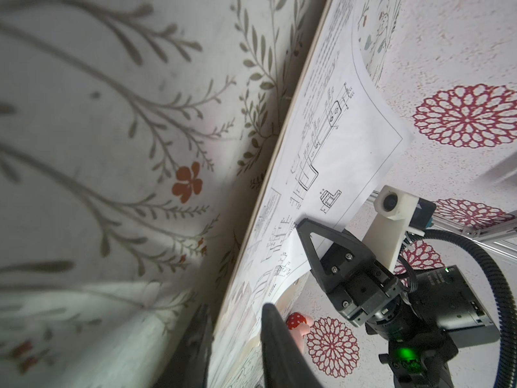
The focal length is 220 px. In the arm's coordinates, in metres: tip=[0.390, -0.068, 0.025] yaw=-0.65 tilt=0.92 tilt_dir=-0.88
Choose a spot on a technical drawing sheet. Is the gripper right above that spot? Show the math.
Technical drawing sheet: at (344, 138)
Going straight down, the gripper lands at: (196, 282)
Gap right in the picture: about 0.186 m
Gap up in the picture: about 0.010 m
Picture right, in the arm's axes = (cos(yaw), sin(yaw)) = (cos(-0.65), sin(-0.65)) = (0.796, -0.605)
Picture up, in the arm's axes = (-sin(yaw), cos(yaw)) = (0.605, 0.796)
Move = gap right * picture right + gap up * picture up = 0.186 * (0.796, -0.605) + 0.010 * (0.605, 0.796) = (0.154, -0.105) m
New position = tip + move = (0.390, -0.068) + (0.154, -0.105) = (0.544, -0.173) m
Distance to move = sqrt(0.154^2 + (-0.105)^2) = 0.186 m
Lined up (within 0.02 m)? 0.186 >= 0.02, so no
